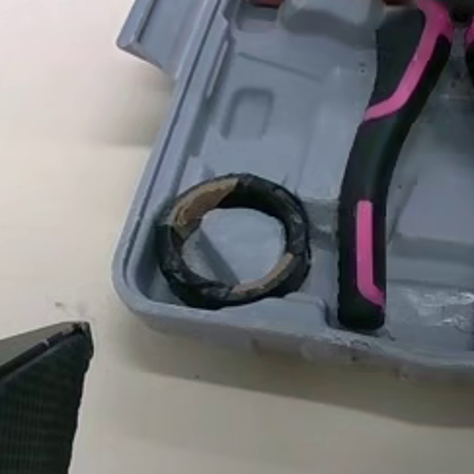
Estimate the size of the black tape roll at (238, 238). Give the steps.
Physical span: about 4.2 cm
Edges: (159, 257), (307, 222)
Span in the image = sqrt((307 - 159)^2 + (257 - 222)^2) = 152 px
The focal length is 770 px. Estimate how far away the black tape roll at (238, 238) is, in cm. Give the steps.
Distance = focal length * physical span / span in the image = 770 * 4.2 / 152 = 21.3 cm
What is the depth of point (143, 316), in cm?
19.9
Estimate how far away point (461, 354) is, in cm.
18.2
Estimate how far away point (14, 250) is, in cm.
24.7
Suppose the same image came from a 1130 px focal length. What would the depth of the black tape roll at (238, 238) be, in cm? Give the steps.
Distance = focal length * physical span / span in the image = 1130 * 4.2 / 152 = 31.2 cm
